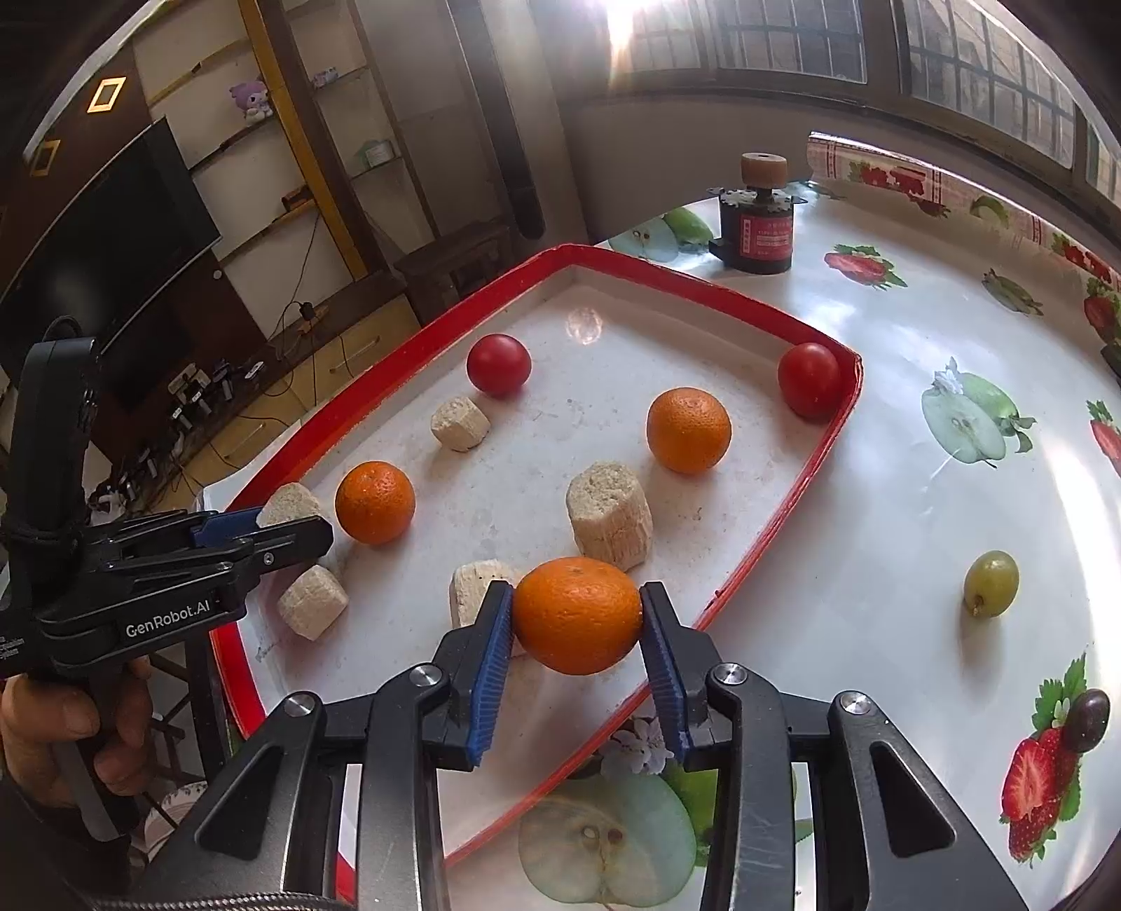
- Which lies at a shorter distance from the camera: the fruit-printed table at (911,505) or the bright round orange? Use a full sentence.
- Out of the fruit-printed table and the bright round orange, closest to the camera is the bright round orange.
- Width of the bright round orange please. I need it in centimeters. Use a full sentence.
- A grasp on the bright round orange requires a jaw opening of about 3.3 centimeters.
- So how far away from us is the shallow red-rimmed white tray in this picture (centimeters)? Use a full sentence.
- The range from the camera to the shallow red-rimmed white tray is 16.6 centimeters.
